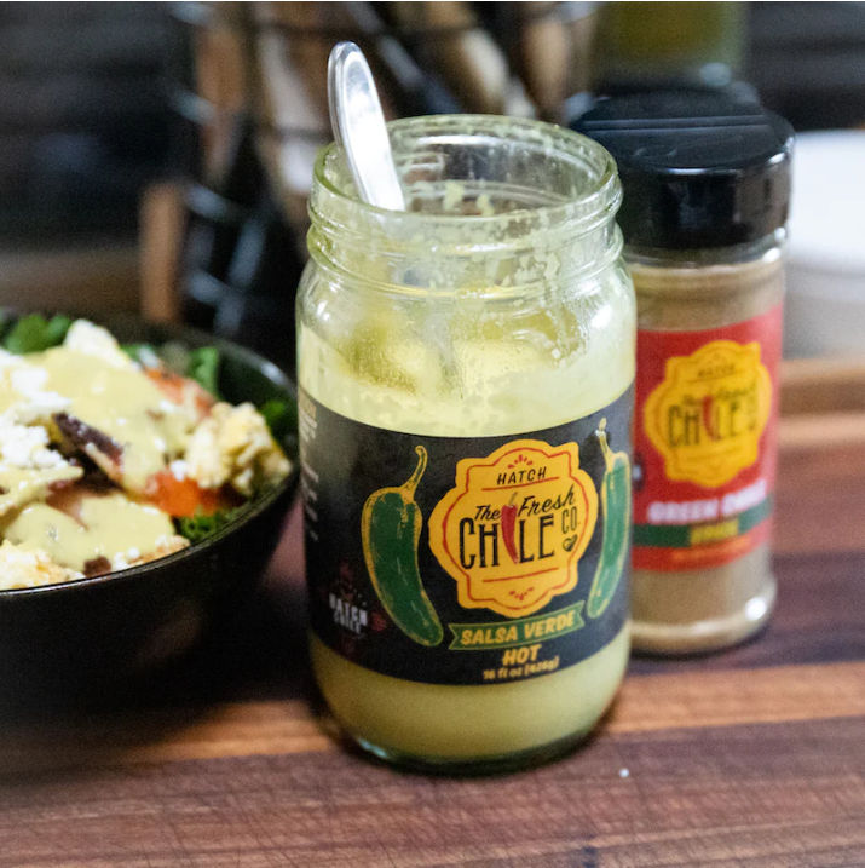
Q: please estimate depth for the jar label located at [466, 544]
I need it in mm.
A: 424 mm
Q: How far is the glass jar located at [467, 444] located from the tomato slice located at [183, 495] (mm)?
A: 83 mm
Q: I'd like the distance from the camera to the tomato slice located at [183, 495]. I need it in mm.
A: 459 mm
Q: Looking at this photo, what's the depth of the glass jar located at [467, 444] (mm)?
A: 414 mm
